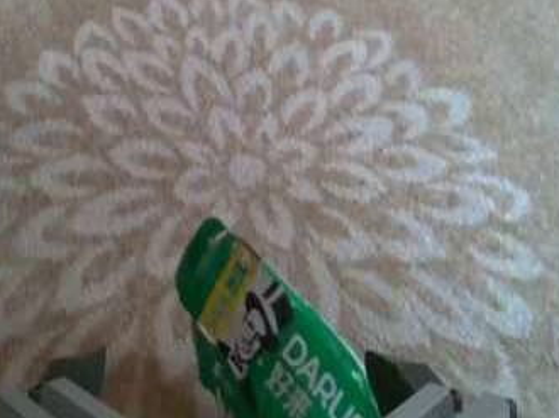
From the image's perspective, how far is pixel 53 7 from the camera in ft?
1.739

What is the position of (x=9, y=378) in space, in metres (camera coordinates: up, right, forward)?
(-0.075, -0.159, 0.307)

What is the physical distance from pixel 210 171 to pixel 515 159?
0.839ft

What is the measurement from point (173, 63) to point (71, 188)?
5.91 inches

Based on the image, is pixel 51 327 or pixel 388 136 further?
pixel 388 136

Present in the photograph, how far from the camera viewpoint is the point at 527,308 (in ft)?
1.292

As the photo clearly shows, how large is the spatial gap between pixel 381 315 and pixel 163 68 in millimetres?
260

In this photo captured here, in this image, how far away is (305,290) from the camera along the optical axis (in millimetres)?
376

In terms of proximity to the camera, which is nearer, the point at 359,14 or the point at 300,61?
the point at 300,61

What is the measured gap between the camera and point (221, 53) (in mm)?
521

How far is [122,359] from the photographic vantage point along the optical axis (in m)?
0.326

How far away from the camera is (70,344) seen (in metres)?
0.325

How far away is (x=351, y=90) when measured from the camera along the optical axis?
0.510 metres

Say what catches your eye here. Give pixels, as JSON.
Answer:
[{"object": "green wrapper", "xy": [263, 337]}]

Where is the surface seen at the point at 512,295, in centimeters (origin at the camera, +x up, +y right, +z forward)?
(-4.4, 15.6, 39.9)

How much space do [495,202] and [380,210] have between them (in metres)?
0.094

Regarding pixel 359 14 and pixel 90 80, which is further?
pixel 359 14

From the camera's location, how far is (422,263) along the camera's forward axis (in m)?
0.404
